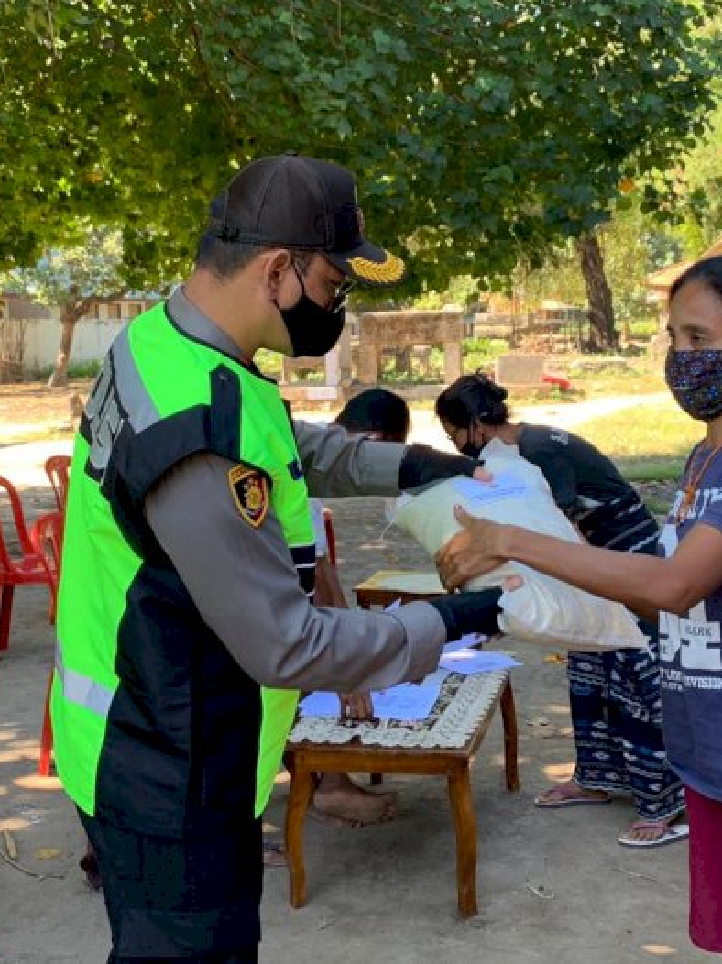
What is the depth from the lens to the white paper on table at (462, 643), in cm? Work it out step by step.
Edges: (443, 649), (488, 638)
True size across the line of sight ~ 17.7 cm
Apparent size = sqrt((488 - 443)**2 + (649 - 638)**2) = 46 px
Focal length ~ 1250 px
Depth = focal length * true size / apparent size = 1250 * 17.7 / 46 = 481.0 cm
